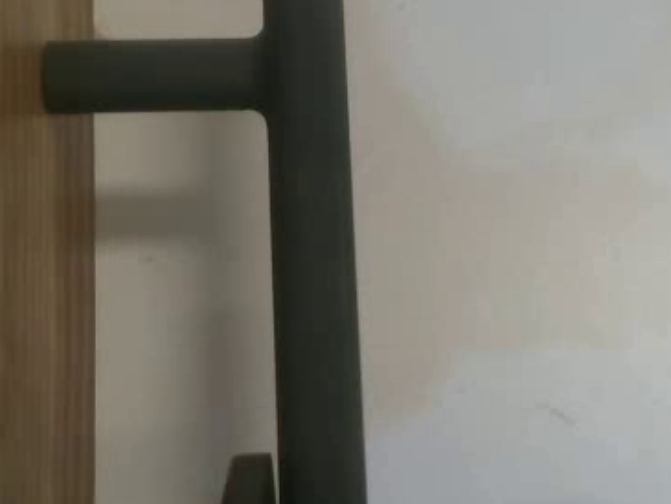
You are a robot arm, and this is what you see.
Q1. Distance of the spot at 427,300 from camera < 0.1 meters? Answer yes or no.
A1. No.

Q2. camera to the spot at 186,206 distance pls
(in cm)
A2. It's roughly 26.7 centimeters from the lens.

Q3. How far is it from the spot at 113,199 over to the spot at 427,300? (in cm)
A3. It comes to 7.9 centimeters.

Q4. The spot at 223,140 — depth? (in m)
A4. 0.271 meters.

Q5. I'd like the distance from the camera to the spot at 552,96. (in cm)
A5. Depth: 27.6 centimeters.

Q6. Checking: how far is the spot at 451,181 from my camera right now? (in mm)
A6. It's roughly 270 millimeters from the lens.

